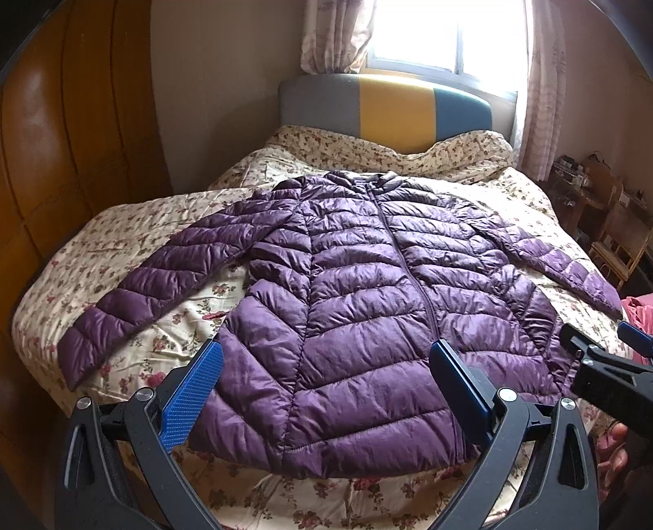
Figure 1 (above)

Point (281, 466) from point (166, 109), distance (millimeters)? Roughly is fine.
1910 millimeters
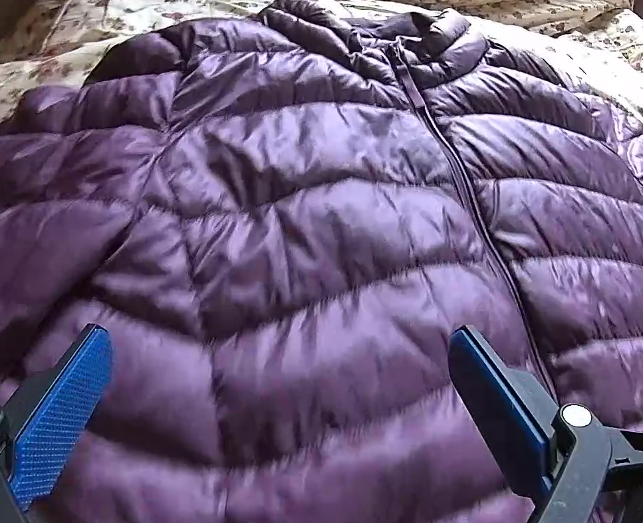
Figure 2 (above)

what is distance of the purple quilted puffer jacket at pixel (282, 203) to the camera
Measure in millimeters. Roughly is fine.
173 millimeters
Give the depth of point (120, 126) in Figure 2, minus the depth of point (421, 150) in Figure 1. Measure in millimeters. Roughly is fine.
-888 millimeters
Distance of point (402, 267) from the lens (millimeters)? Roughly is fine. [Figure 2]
167 millimeters
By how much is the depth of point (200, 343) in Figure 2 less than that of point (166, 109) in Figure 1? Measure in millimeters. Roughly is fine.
1035 millimeters
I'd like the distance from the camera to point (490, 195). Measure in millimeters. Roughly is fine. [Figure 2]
210 millimeters
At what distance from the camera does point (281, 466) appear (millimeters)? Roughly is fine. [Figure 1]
151 millimeters
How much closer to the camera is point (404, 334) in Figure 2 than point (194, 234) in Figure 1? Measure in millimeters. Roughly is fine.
230 millimeters
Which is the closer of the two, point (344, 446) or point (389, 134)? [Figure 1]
point (344, 446)
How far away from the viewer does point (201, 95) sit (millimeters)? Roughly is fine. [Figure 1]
1160 millimeters
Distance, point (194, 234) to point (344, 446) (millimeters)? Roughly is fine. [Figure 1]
378 millimeters
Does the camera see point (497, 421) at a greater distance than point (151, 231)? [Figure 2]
no
